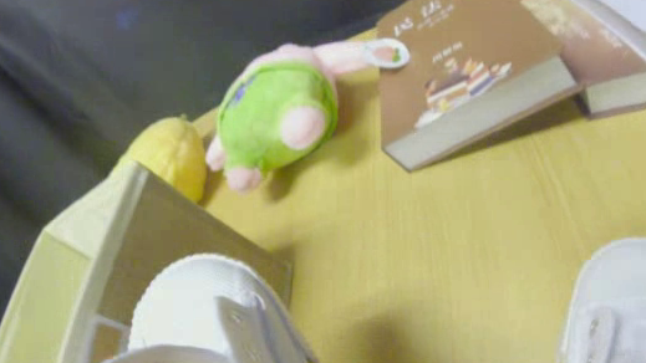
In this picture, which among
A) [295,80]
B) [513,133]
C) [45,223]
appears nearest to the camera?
[513,133]

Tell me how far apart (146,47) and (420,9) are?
602mm

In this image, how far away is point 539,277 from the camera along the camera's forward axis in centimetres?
22.6

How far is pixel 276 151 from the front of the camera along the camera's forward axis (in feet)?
1.309

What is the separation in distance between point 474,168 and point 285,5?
58.1cm

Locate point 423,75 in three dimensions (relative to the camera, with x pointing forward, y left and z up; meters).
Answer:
(0.356, -0.091, 0.114)

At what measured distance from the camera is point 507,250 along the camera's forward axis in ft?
0.832

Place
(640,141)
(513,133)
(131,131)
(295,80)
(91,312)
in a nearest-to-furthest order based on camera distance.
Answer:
(91,312)
(640,141)
(513,133)
(295,80)
(131,131)

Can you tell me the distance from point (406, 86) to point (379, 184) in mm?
109

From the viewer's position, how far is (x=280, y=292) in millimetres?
326

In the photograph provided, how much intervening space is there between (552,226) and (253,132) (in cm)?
28.0

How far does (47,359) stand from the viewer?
0.281 meters

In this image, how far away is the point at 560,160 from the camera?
0.895 feet

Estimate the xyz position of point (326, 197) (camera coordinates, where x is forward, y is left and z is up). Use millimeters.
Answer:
(393, -4, -17)

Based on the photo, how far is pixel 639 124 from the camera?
0.812 feet

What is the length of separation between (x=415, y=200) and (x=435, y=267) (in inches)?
2.93

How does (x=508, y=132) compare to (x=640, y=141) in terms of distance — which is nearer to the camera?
(x=640, y=141)

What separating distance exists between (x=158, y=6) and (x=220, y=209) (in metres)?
0.559

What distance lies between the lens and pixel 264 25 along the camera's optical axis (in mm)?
751

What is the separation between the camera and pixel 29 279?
308 millimetres

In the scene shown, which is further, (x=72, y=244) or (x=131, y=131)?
(x=131, y=131)

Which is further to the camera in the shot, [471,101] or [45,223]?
[45,223]

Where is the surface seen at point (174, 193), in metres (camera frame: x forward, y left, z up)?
(0.271, 0.102, -0.007)
